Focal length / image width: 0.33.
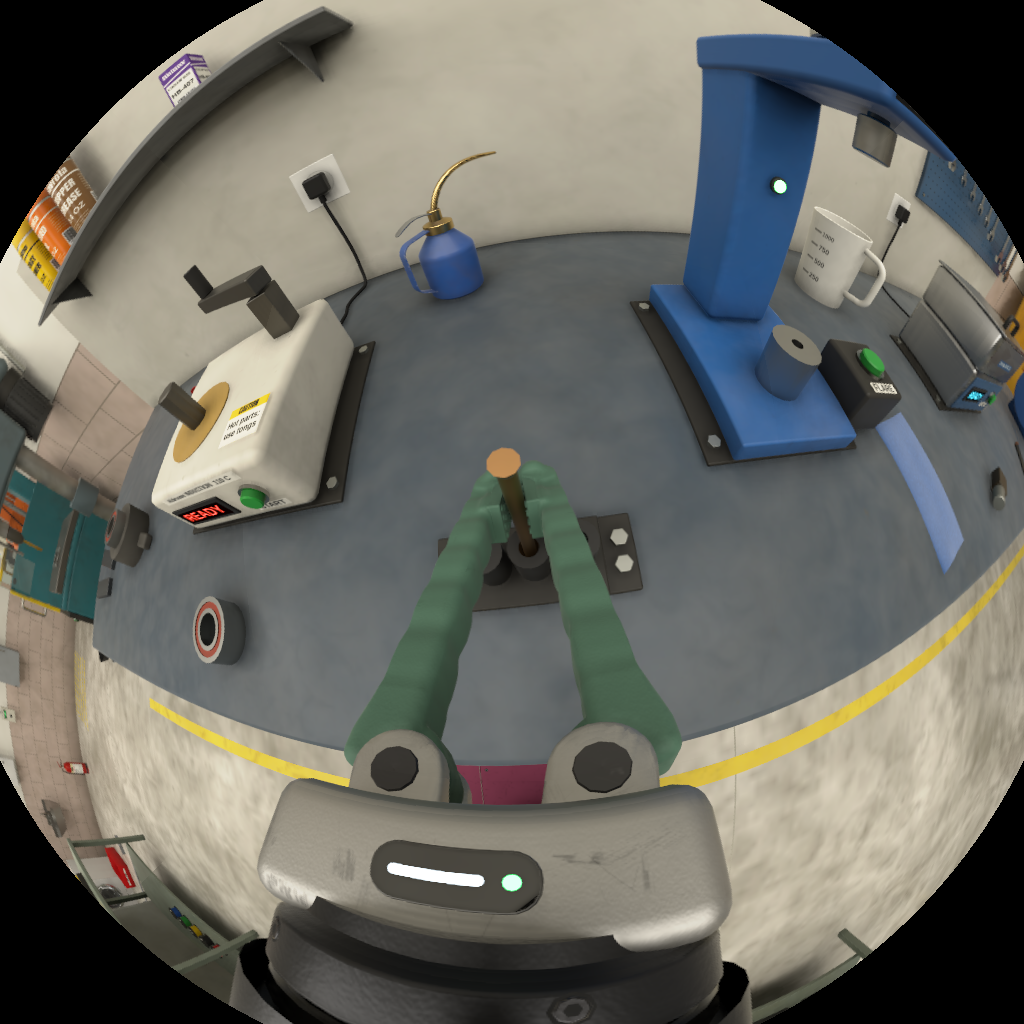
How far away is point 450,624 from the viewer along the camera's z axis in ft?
0.28

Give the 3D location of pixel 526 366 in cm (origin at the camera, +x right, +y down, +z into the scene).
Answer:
(1.5, -14.9, 33.0)

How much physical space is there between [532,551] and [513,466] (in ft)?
0.32

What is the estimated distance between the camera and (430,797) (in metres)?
0.04

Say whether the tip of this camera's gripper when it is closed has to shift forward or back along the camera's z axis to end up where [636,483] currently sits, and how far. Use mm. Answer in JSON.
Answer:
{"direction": "forward", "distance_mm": 89}

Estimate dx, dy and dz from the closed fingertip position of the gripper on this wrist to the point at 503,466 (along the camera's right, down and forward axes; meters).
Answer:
(-0.006, -0.003, -0.058)

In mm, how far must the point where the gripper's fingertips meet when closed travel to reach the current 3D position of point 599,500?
110

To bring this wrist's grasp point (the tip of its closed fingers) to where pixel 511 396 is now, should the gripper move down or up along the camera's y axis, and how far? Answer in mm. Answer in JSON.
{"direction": "up", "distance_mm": 99}

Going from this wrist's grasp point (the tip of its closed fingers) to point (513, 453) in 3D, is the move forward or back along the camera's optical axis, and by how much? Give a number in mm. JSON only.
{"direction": "back", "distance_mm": 56}

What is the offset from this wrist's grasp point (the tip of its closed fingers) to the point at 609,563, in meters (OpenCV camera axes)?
(0.067, 0.049, 0.064)

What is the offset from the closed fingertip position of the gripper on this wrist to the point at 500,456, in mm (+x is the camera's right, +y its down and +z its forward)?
(-7, -7, -56)

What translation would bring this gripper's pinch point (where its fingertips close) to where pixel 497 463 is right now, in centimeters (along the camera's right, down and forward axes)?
(-0.8, -0.5, -5.7)

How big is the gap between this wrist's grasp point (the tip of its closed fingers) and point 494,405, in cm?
16.9

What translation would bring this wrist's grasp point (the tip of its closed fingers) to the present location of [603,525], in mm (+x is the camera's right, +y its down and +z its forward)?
(65, 22, 76)

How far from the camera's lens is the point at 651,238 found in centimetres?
42.6

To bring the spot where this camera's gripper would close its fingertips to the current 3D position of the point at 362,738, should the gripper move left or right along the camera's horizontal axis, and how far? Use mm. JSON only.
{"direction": "left", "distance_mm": 33}

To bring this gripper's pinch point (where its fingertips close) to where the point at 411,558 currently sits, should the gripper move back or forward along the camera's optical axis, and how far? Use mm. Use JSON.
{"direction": "forward", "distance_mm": 96}

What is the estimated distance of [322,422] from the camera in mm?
312
